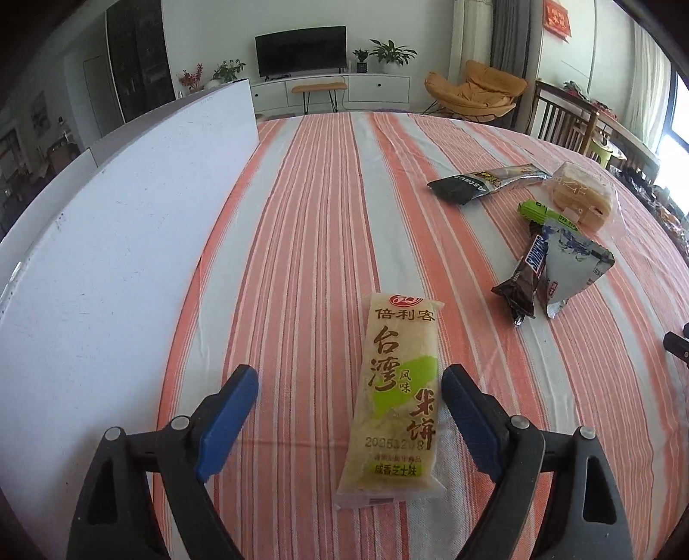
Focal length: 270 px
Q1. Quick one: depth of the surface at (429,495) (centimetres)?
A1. roughly 8.2 centimetres

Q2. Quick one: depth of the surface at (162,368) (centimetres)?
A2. roughly 11.5 centimetres

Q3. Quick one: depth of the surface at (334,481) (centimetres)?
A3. roughly 9.0 centimetres

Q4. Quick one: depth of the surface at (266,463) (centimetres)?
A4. roughly 9.4 centimetres

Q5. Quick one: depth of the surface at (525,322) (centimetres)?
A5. roughly 13.3 centimetres

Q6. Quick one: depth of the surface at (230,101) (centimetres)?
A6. roughly 19.3 centimetres

